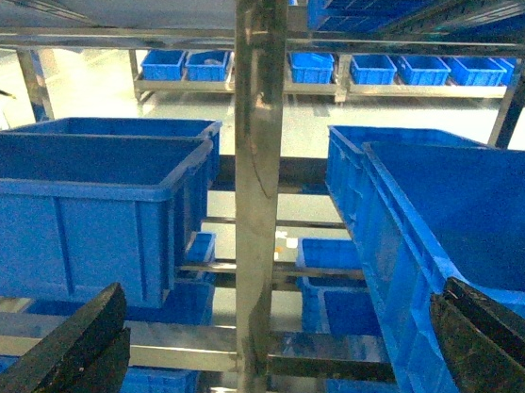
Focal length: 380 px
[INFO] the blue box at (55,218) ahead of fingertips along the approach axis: 30 cm
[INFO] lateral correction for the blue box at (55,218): Left
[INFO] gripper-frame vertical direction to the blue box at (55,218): Down
